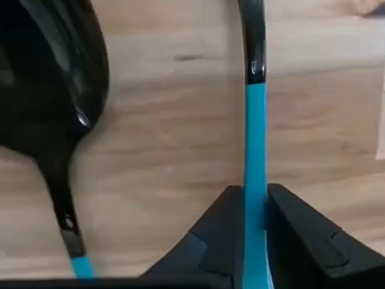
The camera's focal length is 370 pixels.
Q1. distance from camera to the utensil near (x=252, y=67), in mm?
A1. 98 mm

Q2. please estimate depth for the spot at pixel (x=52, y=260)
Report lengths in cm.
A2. 10.9 cm

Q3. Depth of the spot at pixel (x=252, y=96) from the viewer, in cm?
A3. 10.1 cm

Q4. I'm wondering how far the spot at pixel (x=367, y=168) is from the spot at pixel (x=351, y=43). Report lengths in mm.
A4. 42 mm

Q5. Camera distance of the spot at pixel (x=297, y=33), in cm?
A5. 9.8 cm

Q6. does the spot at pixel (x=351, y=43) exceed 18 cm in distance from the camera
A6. no

